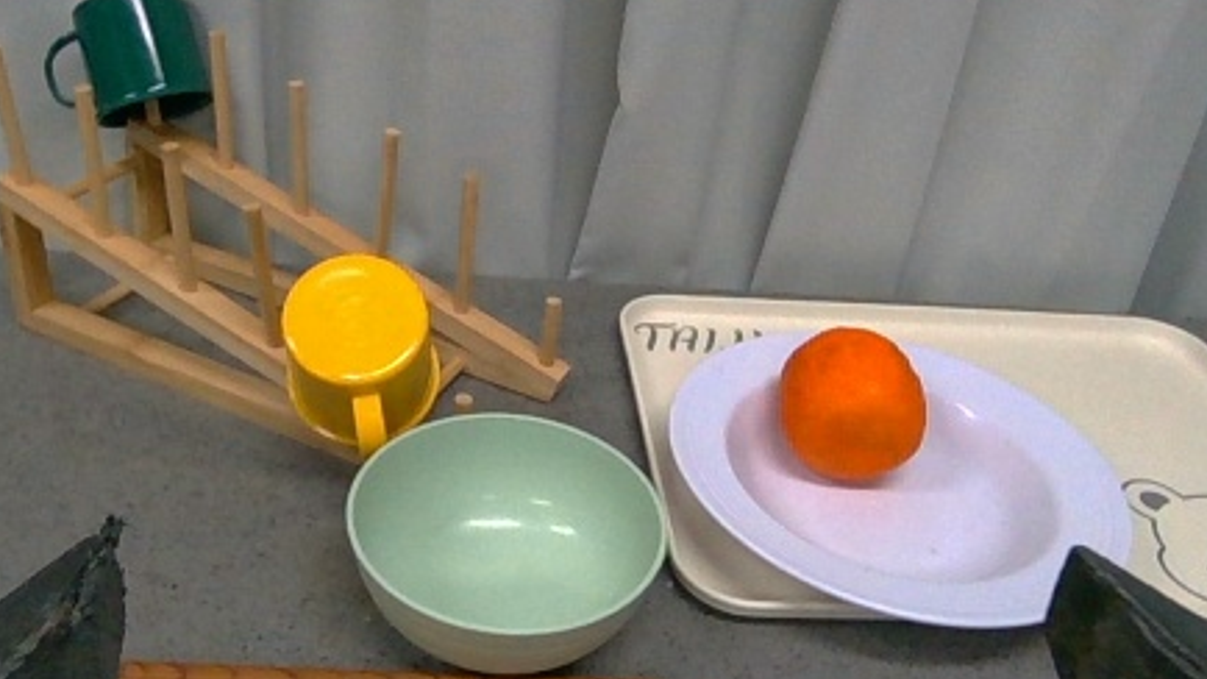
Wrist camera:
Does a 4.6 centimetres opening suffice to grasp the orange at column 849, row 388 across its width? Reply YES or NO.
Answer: NO
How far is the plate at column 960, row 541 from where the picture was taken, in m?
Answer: Depth: 0.557 metres.
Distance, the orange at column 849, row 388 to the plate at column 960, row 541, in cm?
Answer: The distance is about 9.6 centimetres.
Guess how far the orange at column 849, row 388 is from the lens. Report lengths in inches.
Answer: Its depth is about 21.9 inches.
